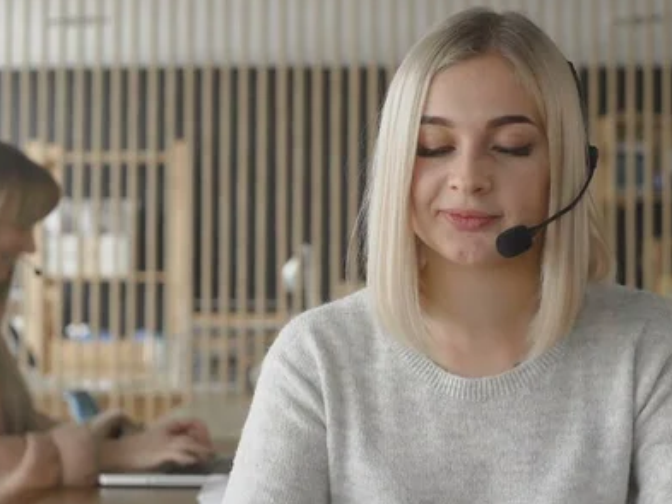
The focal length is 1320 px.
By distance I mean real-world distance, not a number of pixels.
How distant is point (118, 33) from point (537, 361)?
11.5ft

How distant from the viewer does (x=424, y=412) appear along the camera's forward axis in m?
1.24

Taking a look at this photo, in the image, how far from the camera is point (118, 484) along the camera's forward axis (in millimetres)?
2416

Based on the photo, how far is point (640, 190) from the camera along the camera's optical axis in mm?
7207

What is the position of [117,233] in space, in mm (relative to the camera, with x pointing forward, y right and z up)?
(4931, -816, 70)

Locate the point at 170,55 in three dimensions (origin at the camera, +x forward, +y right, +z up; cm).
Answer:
(464, -58, 69)

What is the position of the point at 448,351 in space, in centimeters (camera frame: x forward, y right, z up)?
(127, 11, -10)

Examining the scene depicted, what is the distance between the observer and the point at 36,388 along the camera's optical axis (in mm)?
4799

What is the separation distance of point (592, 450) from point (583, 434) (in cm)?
2

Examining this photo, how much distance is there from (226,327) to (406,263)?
3.66 m

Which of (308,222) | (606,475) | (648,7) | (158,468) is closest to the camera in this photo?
(606,475)

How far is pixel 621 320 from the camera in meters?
1.28

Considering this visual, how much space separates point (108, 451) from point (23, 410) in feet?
1.02

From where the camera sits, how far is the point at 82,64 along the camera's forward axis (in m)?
4.59

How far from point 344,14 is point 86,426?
11.3 feet

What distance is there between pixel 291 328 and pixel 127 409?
357 cm

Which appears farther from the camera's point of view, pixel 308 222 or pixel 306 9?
pixel 308 222

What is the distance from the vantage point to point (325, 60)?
5.76 m

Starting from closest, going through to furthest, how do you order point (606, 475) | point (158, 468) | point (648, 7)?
point (606, 475), point (158, 468), point (648, 7)

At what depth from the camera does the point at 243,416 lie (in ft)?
12.8

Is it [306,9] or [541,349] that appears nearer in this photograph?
[541,349]

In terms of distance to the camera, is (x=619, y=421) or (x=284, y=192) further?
(x=284, y=192)

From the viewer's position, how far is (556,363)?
1255 millimetres
